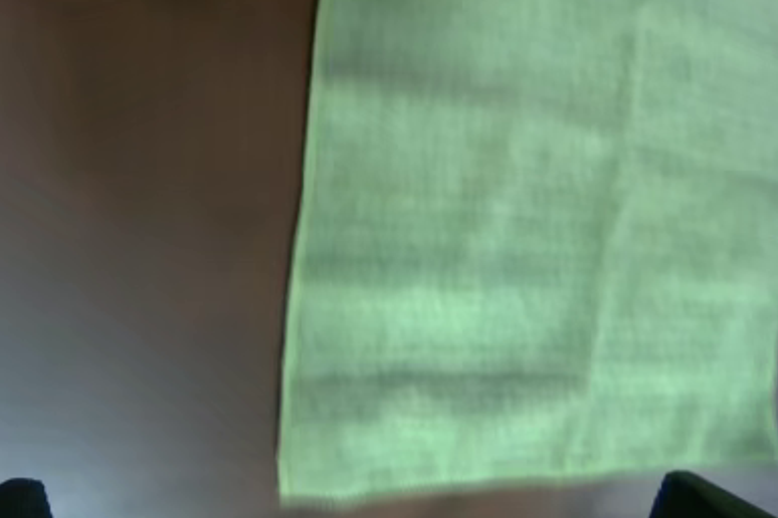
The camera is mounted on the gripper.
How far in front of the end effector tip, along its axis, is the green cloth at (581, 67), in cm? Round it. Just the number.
23

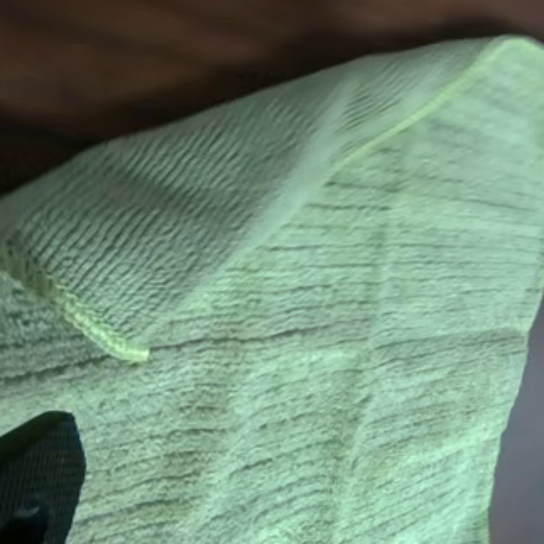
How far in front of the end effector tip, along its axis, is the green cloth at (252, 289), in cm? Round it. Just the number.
8

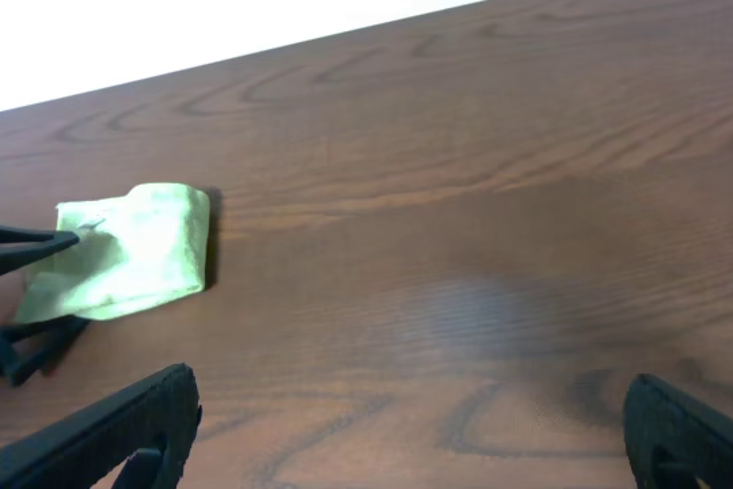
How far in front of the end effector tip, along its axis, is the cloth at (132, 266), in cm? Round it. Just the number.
28

